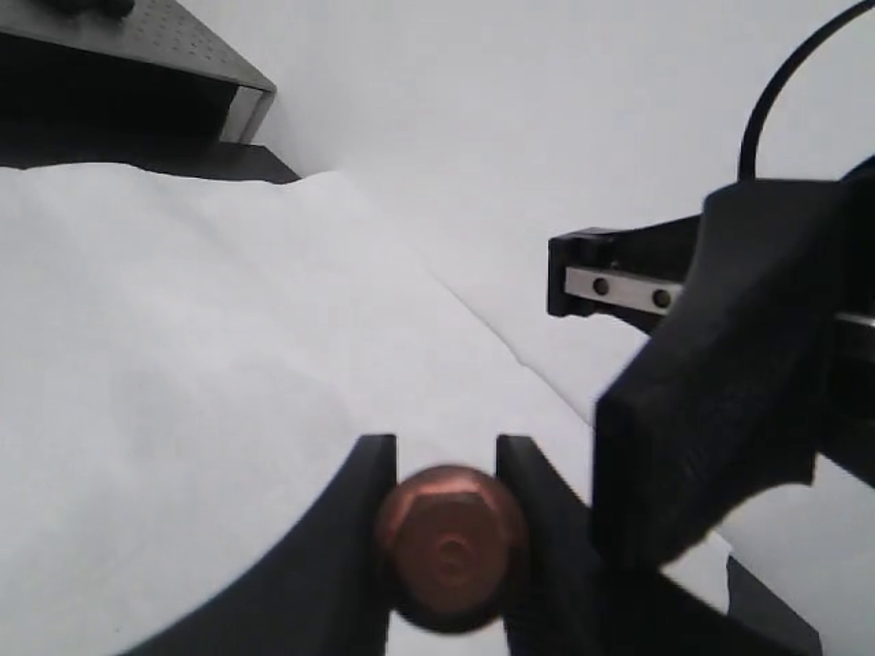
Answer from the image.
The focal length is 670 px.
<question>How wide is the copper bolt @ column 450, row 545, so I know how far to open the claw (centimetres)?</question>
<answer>About 1.9 cm across.</answer>
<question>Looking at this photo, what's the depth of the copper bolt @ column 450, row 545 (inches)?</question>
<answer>3.5 in, roughly.</answer>
